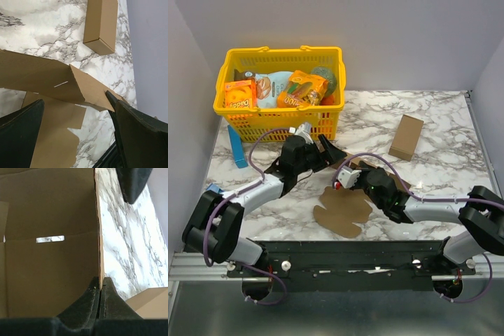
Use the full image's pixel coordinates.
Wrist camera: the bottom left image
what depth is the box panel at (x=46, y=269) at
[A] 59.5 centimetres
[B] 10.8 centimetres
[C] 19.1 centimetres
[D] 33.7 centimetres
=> [C]
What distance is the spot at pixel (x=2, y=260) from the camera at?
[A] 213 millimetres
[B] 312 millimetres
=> [A]
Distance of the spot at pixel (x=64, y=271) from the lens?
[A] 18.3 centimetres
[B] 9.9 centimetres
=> [A]
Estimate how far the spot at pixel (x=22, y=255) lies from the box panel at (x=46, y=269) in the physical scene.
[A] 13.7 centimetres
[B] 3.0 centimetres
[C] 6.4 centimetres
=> [B]
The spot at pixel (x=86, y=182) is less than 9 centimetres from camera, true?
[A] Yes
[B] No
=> [B]
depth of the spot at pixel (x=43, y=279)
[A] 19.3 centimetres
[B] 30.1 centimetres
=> [A]
